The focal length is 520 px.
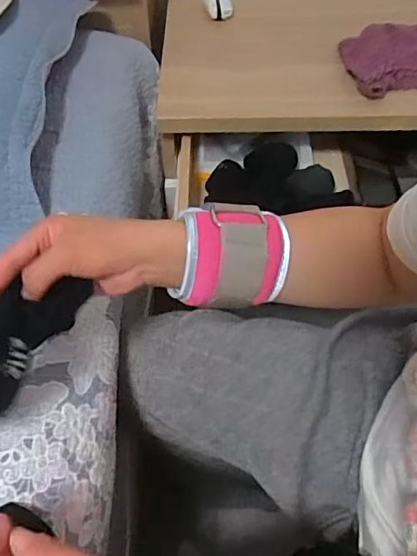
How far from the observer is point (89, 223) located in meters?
0.38

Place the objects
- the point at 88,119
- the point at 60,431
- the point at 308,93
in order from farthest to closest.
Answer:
1. the point at 308,93
2. the point at 88,119
3. the point at 60,431

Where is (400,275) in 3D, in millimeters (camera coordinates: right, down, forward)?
(158, -3, 440)

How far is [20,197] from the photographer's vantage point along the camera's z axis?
0.51m

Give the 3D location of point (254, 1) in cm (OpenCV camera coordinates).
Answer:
(7.6, -46.1, 83.2)

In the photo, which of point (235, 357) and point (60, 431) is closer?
point (60, 431)

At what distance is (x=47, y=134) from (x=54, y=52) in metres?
0.12

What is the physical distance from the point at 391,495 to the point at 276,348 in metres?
0.17

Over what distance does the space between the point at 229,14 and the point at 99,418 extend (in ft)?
2.17

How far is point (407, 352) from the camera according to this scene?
1.785 ft

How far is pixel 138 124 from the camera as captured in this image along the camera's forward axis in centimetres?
68.2

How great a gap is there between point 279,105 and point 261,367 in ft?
1.20

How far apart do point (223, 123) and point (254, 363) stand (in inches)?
13.10

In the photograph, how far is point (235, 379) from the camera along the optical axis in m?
0.52

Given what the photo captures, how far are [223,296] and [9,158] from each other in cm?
27.5

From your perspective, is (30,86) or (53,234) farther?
(30,86)

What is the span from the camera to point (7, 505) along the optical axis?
388 millimetres

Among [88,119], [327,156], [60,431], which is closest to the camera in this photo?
[60,431]

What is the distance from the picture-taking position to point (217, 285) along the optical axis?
404mm

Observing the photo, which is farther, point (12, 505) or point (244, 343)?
point (244, 343)

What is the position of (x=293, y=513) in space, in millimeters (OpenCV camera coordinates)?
(87, 243, 561)

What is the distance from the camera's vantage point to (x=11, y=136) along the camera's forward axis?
0.52m

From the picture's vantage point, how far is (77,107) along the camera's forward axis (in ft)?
2.10
